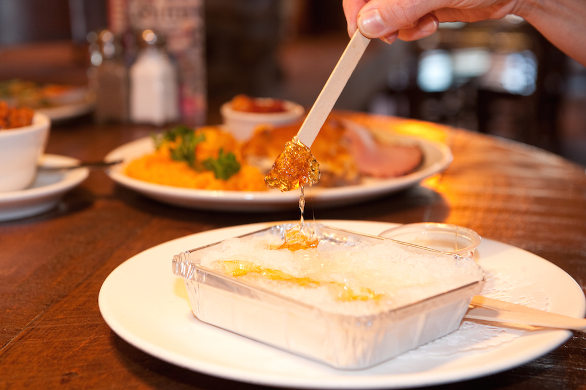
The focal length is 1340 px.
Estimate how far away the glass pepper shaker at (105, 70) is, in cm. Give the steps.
Edge pixels: (106, 29), (109, 121)
Real span ≈ 7.5 cm
Apparent span = √((109 − 106)² + (121 − 29)²) = 92 px
Depth = focal length × real span / apparent span = 1340 × 7.5 / 92 = 109.2 cm
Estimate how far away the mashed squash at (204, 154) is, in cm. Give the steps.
Edge pixels: (124, 169), (264, 177)
Real span ≈ 9.1 cm
Apparent span = √((264 − 124)² + (177 − 169)²) = 140 px
Depth = focal length × real span / apparent span = 1340 × 9.1 / 140 = 87.1 cm
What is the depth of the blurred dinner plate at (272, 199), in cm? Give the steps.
Edge pixels: (106, 170), (445, 168)
Real span ≈ 21.4 cm
Apparent span = √((445 − 106)² + (170 − 168)²) = 339 px
Depth = focal length × real span / apparent span = 1340 × 21.4 / 339 = 84.6 cm
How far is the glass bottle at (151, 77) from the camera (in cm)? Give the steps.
Edge pixels: (152, 30), (152, 124)
Real span ≈ 7.7 cm
Apparent span = 124 − 30 = 94 px
Depth = focal length × real span / apparent span = 1340 × 7.7 / 94 = 109.8 cm
